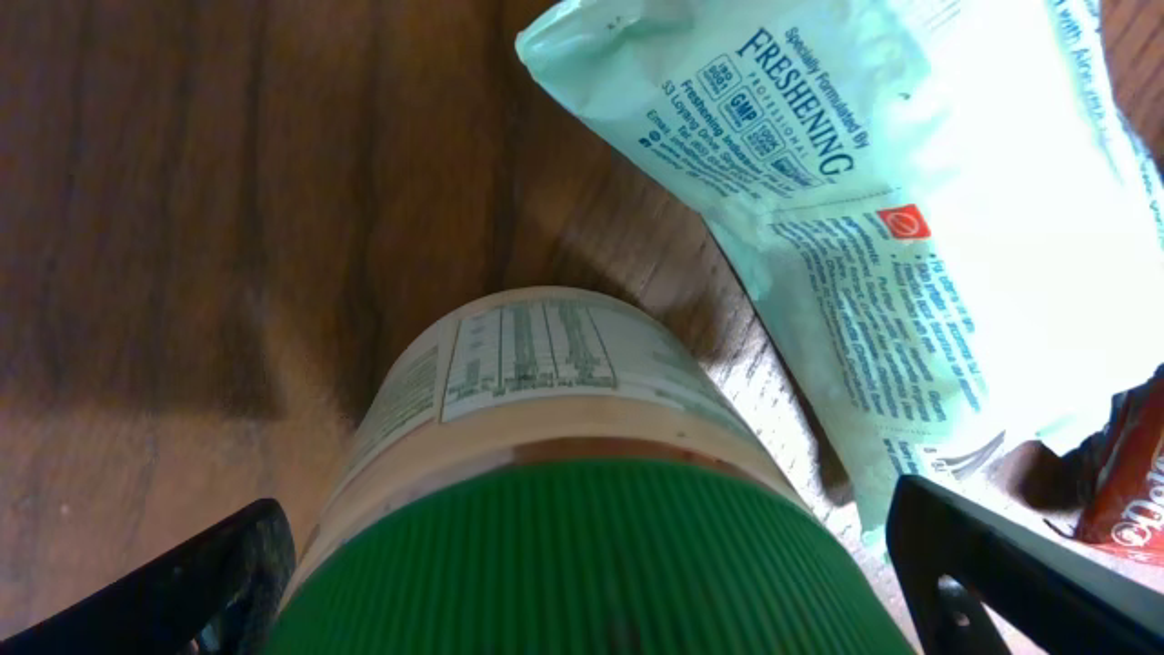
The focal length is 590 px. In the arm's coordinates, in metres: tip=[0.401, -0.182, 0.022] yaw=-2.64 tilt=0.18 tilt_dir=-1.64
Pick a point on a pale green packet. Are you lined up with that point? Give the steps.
Pale green packet: at (892, 153)
Going straight down, the gripper lands at: (562, 447)
Error right in the image ≈ 0.040 m
Error up in the image ≈ 0.060 m
Image right, in the arm's axes = (cos(yaw), sin(yaw)) = (cos(-2.64), sin(-2.64)) = (-0.877, -0.481)
Image up, in the arm's axes = (-sin(yaw), cos(yaw)) = (0.481, -0.877)
Move = error right · image right + error up · image up = 0.040 · (-0.877, -0.481) + 0.060 · (0.481, -0.877) = (-0.006, -0.072) m
Target = tip + move = (0.401, -0.182) + (-0.006, -0.072) = (0.395, -0.254) m
Distance to move = √((-0.006)² + (-0.072)²) = 0.072 m
Lined up (within 0.02 m)? 0.072 ≥ 0.02, so no
